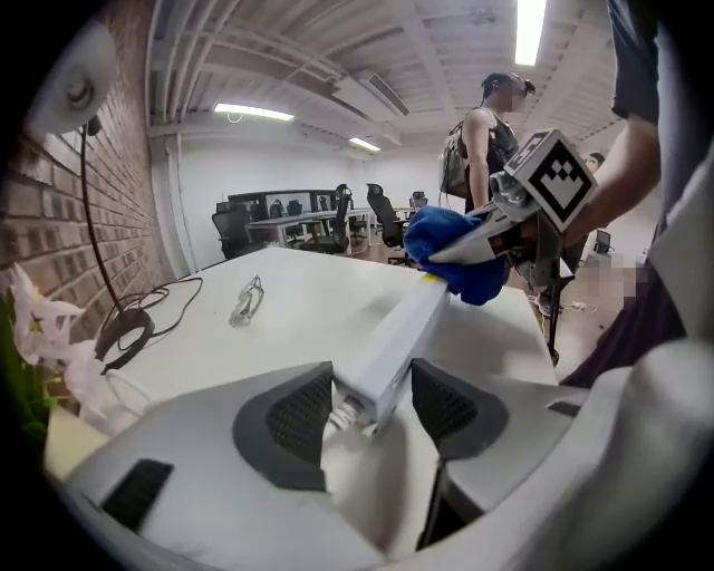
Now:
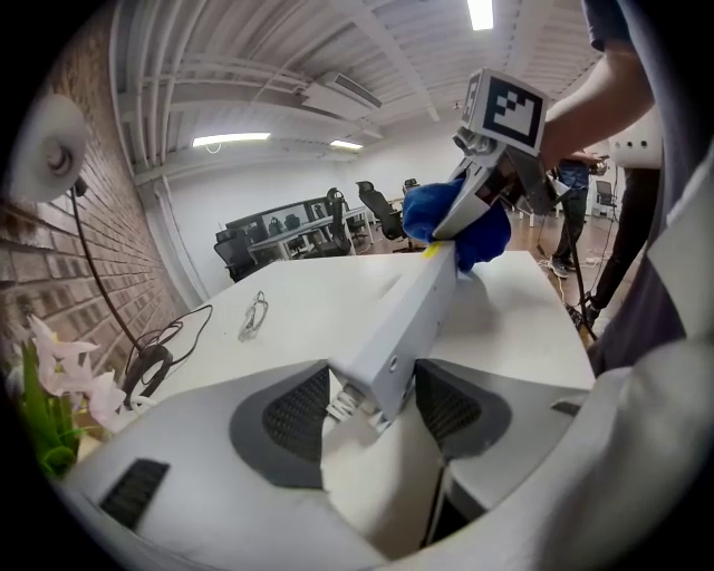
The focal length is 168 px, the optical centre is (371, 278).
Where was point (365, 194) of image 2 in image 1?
[373, 197]
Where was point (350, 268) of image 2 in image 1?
[350, 271]
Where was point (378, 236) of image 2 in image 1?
[376, 240]
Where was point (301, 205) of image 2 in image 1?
[307, 193]
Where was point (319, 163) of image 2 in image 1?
[334, 156]
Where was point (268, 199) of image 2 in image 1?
[275, 180]
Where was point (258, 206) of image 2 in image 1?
[264, 185]
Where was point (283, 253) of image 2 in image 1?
[280, 237]
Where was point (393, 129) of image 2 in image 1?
[413, 140]
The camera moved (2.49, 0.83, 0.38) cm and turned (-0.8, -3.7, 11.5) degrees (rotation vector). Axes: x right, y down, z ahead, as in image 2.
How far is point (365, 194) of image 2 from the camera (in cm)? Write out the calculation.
In image 1: (373, 197)
Lens distortion: small
Corrected for the turn = (373, 197) rotated by (0.8, 3.7, -11.5) degrees = (367, 194)
Parallax in x = 367 − 365 = 2 px, too small to triangulate
Depth by eye ≈ 200.1 cm
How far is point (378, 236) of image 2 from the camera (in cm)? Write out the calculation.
In image 1: (376, 240)
Lens distortion: small
Corrected for the turn = (376, 240) rotated by (0.8, 3.7, -11.5) degrees = (379, 236)
Parallax in x = 379 − 378 = 1 px, too small to triangulate
Depth by eye ≈ 389.9 cm
